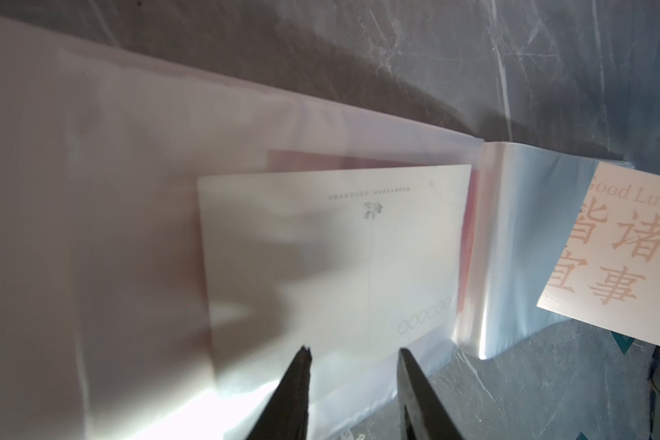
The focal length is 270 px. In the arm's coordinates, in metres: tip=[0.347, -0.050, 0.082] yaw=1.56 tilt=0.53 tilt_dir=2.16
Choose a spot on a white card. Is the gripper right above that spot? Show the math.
White card: at (652, 274)
Where the gripper would land: (326, 318)
Error right in the picture ≈ 0.178 m
Error up in the picture ≈ 0.006 m
Picture right, in the arm's axes = (cos(yaw), sin(yaw)) = (cos(1.56), sin(1.56)) = (0.011, 1.000)
Picture up, in the arm's axes = (-sin(yaw), cos(yaw)) = (-1.000, 0.011)
Move = error right · picture right + error up · picture up = 0.178 · (0.011, 1.000) + 0.006 · (-1.000, 0.011) = (-0.004, 0.178) m
Target = tip + move = (0.347, -0.050) + (-0.004, 0.178) = (0.343, 0.128) m
Distance to move = √((-0.004)² + 0.178²) = 0.178 m
Lined up (within 0.02 m)? 0.178 ≥ 0.02, so no
